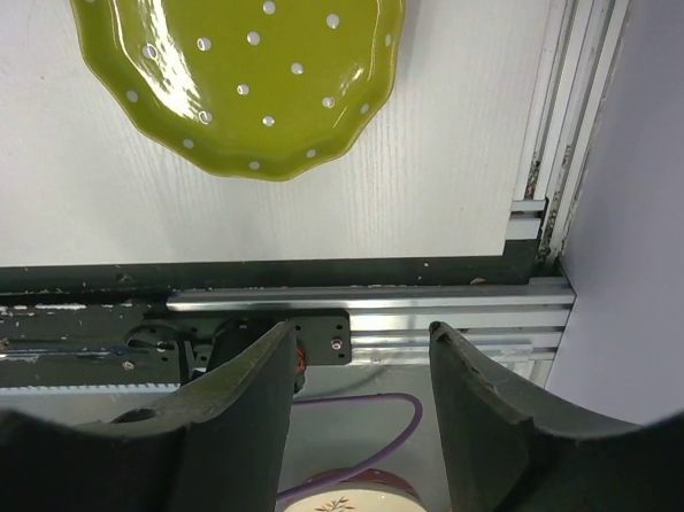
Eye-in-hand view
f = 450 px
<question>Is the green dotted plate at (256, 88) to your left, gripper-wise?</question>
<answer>Yes</answer>
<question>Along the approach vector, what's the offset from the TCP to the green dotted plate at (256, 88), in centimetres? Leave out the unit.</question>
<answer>20</answer>
